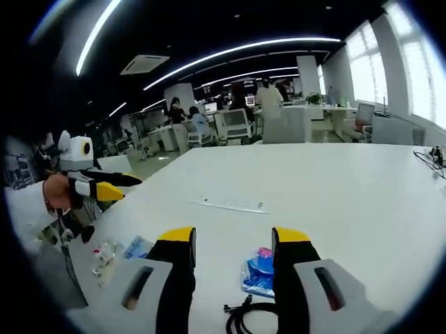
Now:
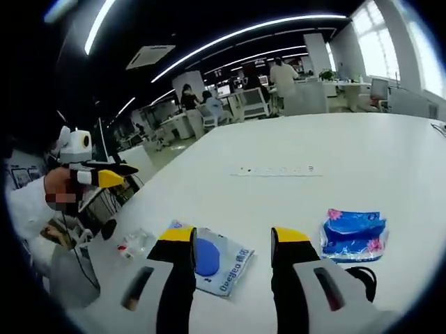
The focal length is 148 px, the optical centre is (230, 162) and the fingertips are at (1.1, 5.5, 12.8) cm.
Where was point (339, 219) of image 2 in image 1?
[268, 258]
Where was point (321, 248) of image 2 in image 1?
[243, 281]
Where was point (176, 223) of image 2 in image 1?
[139, 238]
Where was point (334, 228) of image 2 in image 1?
[257, 266]
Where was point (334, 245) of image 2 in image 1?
[257, 280]
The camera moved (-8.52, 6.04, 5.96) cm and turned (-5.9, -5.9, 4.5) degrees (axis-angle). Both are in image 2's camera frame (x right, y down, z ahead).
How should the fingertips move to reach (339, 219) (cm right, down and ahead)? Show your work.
In image 1: (268, 258)
Lens distortion: too large to triangulate
Depth by eye ≈ 21.3 cm
Right of the camera ≈ 21.0 cm
Down from the camera ≈ 11.1 cm
From the fingertips = (right, down, depth) − fingertips = (21.0, 11.1, 21.3) − (1.1, 5.5, 12.8) = (19.9, 5.6, 8.5) cm
Would closing now pinch that exact spot? no
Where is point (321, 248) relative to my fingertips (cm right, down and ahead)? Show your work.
In image 1: (243, 281)
Lens distortion: too large to triangulate
Depth by eye ≈ 17.8 cm
Right of the camera ≈ 15.0 cm
Down from the camera ≈ 14.3 cm
From the fingertips = (right, down, depth) − fingertips = (15.0, 14.3, 17.8) − (1.1, 5.5, 12.8) = (13.9, 8.8, 5.0) cm
Would closing now pinch that exact spot? no
